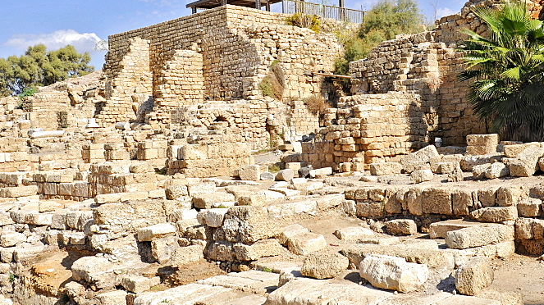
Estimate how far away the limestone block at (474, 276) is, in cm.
469.9
